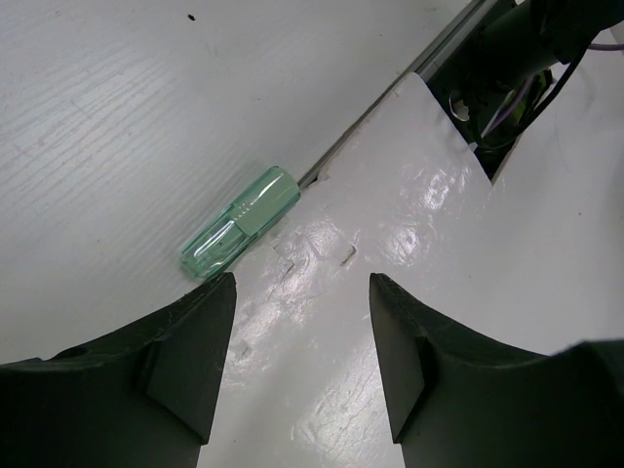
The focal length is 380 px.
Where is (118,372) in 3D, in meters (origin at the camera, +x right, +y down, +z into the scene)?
(-0.033, 0.022, 0.063)

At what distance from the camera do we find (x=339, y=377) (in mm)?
247

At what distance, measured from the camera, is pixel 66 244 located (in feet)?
0.60

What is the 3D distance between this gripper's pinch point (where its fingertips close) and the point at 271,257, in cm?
8.8

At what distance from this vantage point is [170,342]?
8.5cm

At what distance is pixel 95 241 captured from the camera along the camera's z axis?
0.19m

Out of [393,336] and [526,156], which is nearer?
[393,336]

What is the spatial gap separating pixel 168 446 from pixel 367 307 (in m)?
0.20

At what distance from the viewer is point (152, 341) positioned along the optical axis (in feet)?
0.27

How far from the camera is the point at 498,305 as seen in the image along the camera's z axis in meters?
0.34

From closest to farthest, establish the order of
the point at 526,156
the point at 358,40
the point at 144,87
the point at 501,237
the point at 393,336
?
the point at 393,336, the point at 144,87, the point at 358,40, the point at 501,237, the point at 526,156

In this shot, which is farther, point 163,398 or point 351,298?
point 351,298

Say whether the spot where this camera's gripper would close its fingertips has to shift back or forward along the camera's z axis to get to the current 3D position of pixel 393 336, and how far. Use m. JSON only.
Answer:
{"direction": "back", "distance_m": 0.048}

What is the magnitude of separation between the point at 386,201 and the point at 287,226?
88mm

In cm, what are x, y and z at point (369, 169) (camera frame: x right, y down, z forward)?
(4.0, -5.2, 28.4)

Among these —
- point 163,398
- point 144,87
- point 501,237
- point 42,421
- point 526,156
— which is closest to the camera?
point 42,421

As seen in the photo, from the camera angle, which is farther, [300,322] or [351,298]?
[351,298]

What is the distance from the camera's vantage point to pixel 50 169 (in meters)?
0.18

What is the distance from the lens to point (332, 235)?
260mm

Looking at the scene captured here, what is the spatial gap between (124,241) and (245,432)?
12.3cm

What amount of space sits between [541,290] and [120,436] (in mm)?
407

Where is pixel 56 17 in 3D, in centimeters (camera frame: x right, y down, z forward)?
(-13.3, -11.5, 19.5)

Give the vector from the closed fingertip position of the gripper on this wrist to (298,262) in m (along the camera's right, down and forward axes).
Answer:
(-0.004, -0.001, 0.094)

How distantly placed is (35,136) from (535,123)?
452 mm

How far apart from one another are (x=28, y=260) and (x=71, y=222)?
0.081 feet

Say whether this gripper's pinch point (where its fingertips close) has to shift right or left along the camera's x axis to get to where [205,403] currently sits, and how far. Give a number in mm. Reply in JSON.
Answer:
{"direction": "left", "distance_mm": 26}

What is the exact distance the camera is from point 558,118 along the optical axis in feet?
1.45
